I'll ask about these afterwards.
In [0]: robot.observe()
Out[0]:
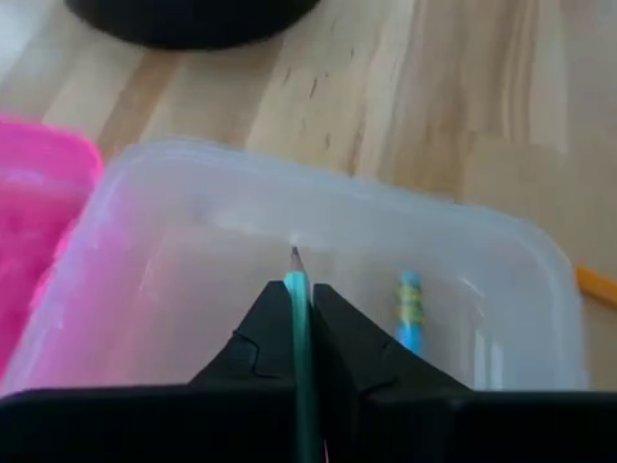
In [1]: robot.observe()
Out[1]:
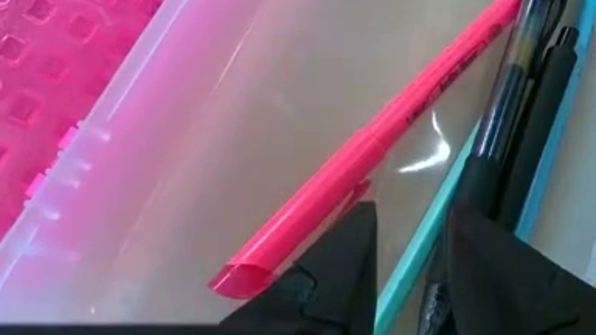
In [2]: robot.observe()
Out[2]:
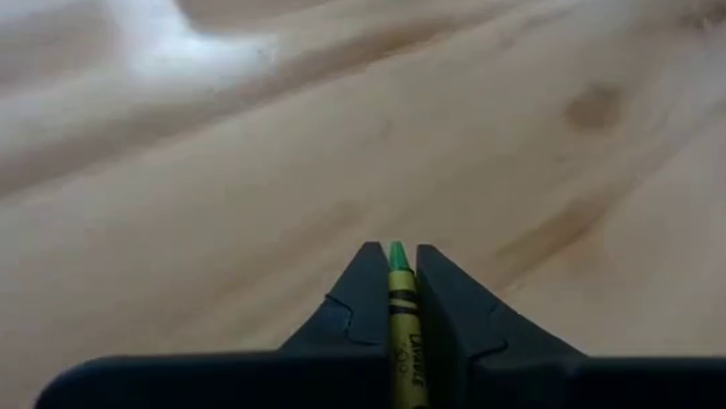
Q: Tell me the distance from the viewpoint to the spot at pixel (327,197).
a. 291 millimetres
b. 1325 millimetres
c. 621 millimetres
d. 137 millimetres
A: d.
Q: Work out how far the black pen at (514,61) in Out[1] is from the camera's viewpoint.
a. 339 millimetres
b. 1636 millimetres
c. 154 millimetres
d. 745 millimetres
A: c.
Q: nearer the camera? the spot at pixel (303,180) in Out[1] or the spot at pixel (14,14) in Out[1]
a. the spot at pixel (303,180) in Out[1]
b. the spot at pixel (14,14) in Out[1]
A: a.
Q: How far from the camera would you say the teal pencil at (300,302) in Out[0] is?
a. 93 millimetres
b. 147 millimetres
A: a.
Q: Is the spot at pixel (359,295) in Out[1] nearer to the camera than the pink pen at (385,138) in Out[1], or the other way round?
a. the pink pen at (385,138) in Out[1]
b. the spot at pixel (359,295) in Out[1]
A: b.
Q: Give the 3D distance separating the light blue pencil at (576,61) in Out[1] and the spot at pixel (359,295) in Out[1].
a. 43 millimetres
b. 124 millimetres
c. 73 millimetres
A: b.
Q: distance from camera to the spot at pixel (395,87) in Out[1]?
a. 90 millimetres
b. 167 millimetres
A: b.
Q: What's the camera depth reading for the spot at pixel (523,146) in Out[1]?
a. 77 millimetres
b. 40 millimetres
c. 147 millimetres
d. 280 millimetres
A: c.
